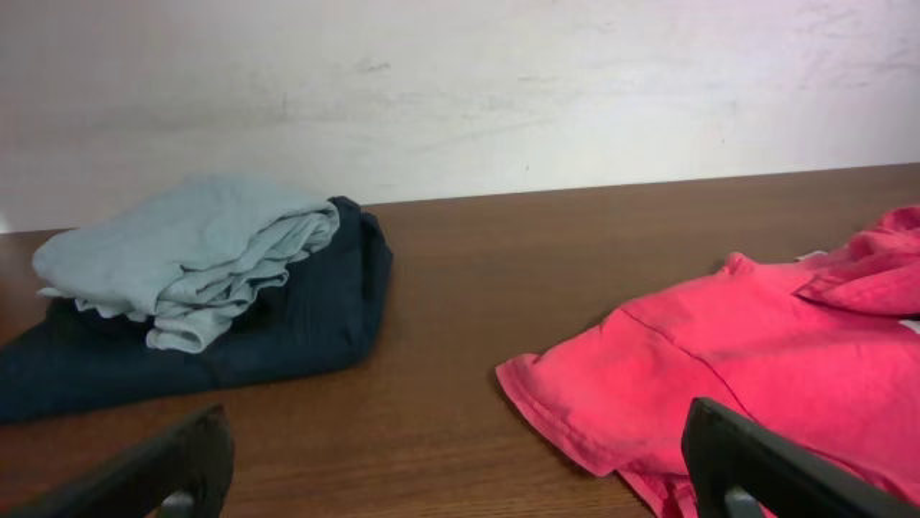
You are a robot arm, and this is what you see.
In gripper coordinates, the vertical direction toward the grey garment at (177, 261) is down.
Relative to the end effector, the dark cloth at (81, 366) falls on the left.
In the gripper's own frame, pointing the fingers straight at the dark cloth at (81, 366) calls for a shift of 256 mm to the left and 129 mm down.
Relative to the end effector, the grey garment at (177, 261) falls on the left.
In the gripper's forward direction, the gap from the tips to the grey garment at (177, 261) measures 219 mm.
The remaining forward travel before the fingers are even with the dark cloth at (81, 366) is 177 mm.
